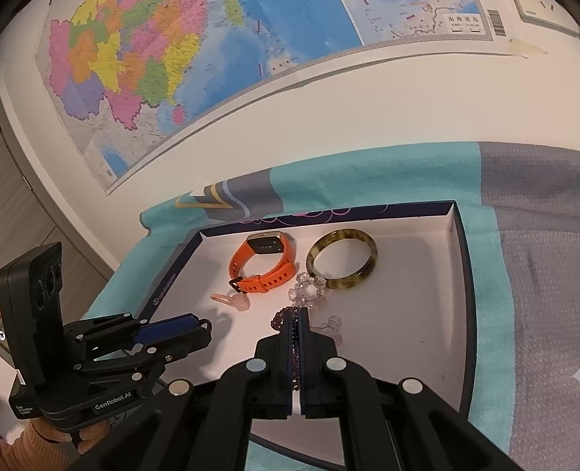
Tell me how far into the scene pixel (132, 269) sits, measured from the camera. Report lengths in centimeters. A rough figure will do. Estimated at 42 cm.
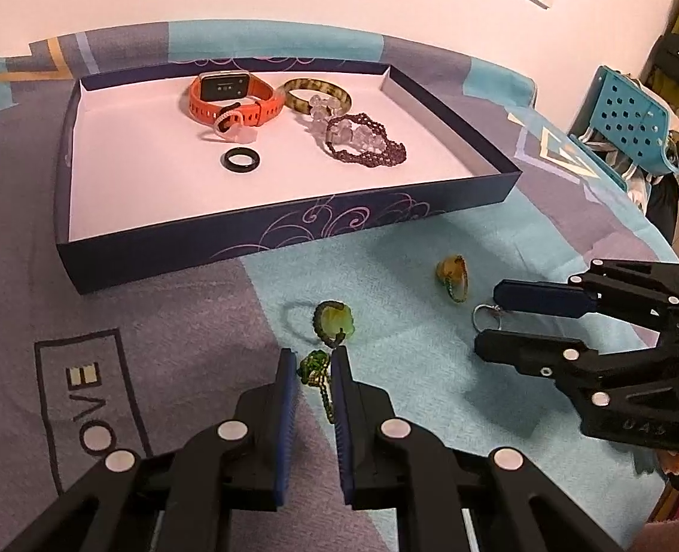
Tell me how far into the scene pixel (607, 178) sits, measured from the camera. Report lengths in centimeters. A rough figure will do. Estimated at 42 cm.
